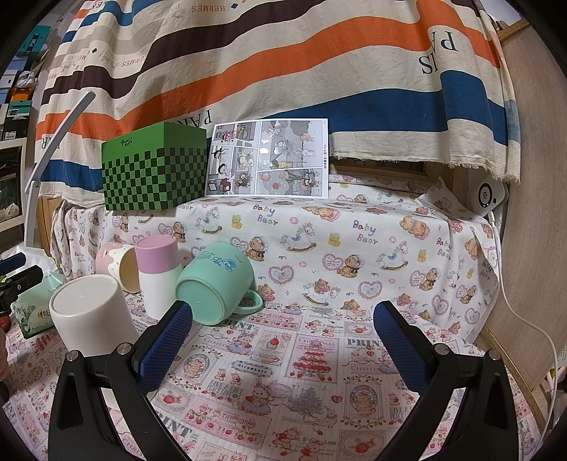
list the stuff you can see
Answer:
Several cups, a green box with a checkered front, a comic-style printed sheet, a striped cloth, a printed table cover, a white cable and the gripper fingers.
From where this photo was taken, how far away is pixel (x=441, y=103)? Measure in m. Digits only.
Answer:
0.206
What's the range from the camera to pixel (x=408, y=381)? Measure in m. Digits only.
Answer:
0.062
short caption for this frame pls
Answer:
Gripper facing cups on patterned cloth
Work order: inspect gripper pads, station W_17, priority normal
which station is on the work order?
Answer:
The work order is for station W_17.
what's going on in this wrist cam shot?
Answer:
A gripper with dark blue pads is facing a group of cups on a table covered in teddy-bear print cloth, with a striped cloth hanging behind.
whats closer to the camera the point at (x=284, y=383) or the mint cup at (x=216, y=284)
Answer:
point at (x=284, y=383)
